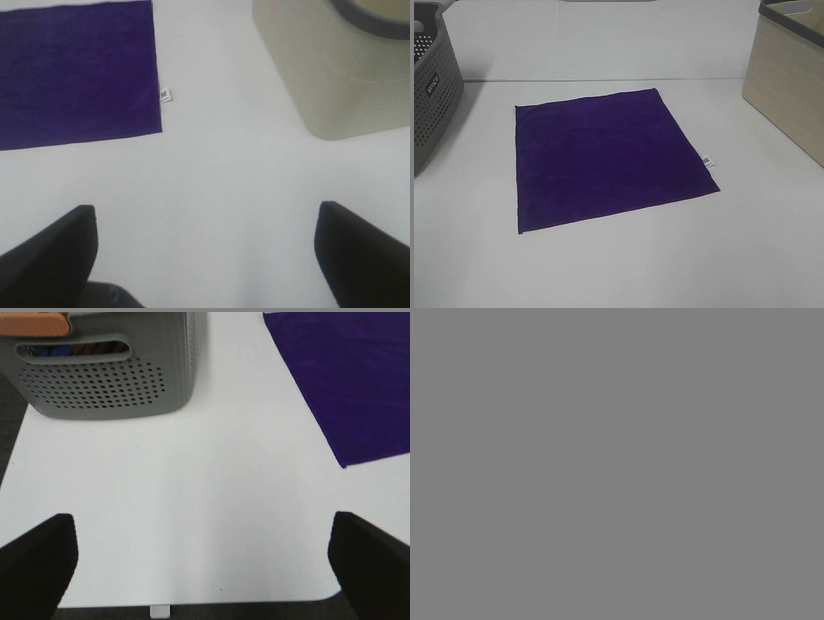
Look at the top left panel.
| the tag at (165, 96) offset from gripper (L/R) | 5.1 centimeters to the left |
| fingers to the tag at (165, 96) forward along the gripper's pointing direction | 36.9 centimeters |
